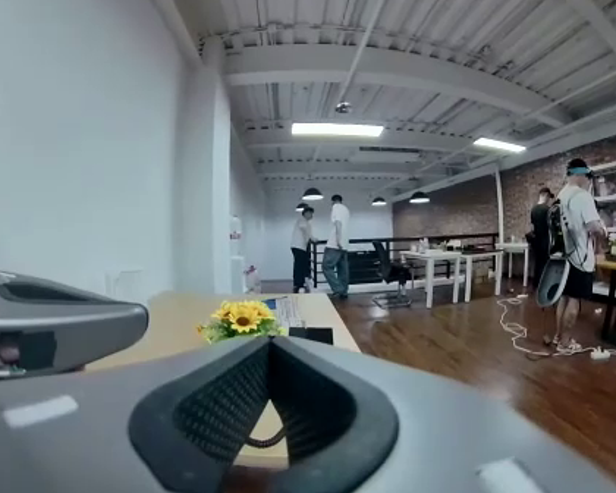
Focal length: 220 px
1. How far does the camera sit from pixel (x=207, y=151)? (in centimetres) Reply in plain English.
In camera coordinates, pixel (x=207, y=151) has a depth of 143.4 centimetres.
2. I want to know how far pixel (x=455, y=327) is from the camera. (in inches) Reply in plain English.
The camera is separated from pixel (x=455, y=327) by 88.8 inches.
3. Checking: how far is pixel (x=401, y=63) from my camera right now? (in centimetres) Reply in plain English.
Pixel (x=401, y=63) is at a depth of 175.0 centimetres.
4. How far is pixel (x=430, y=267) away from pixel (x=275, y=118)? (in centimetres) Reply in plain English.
A string stretched from pixel (x=430, y=267) to pixel (x=275, y=118) would measure 318.3 centimetres.
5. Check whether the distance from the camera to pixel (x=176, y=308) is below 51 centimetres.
No
